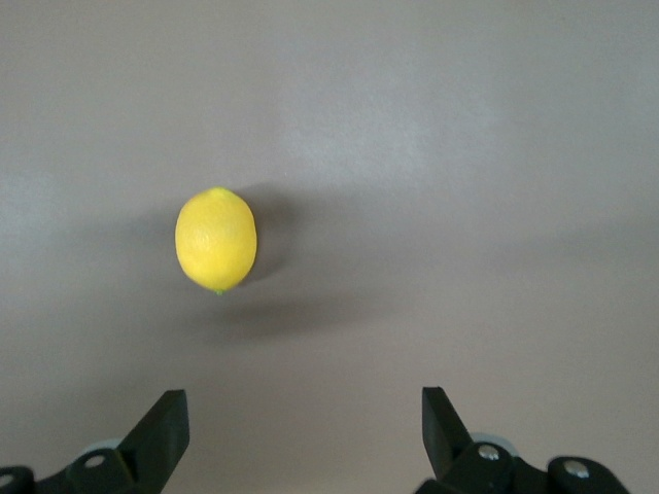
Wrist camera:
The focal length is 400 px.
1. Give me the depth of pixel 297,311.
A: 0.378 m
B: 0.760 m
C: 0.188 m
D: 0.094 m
A
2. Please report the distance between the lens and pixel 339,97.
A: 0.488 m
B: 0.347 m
B
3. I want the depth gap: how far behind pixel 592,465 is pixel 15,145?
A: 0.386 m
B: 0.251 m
B
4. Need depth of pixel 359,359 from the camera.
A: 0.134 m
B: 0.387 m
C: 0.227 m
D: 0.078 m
B
